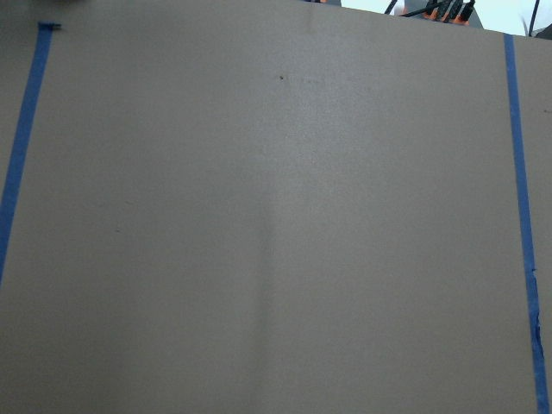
> From the viewpoint of this shot, is the spot at [469, 87] under 0.9 m away? True or false?
True
> Estimate the distance from the camera to the spot at [307, 379]. Measure in metres. Number only.
0.280
> How much distance separates the camera from the spot at [265, 120] (metres)? Number only.
0.322
> Depth to the spot at [470, 323], please. Measure in metres. Number only.
0.309
> distance camera the spot at [355, 153]
Measure in metres. Number only.
0.327
> What's the z-distance of the spot at [149, 303] from the camera (metres)? Number only.
0.276
> How far is the spot at [200, 244] from where the picture was taken (metres)? Number only.
0.291
